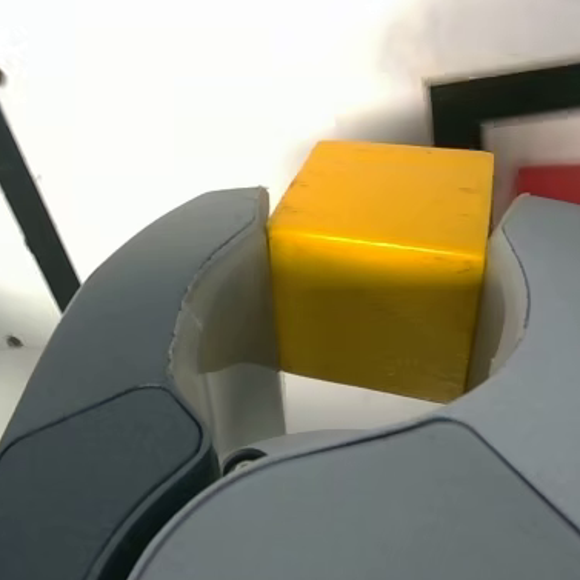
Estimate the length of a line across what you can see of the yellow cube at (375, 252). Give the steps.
Real size: about 5.2 cm
Edges: (359, 385), (388, 145)
Size in pixels = sqrt((388 - 359)^2 + (385 - 145)^2) = 242 px
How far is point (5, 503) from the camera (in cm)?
6.4
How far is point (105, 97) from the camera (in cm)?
23.7
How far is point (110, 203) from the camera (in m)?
0.26
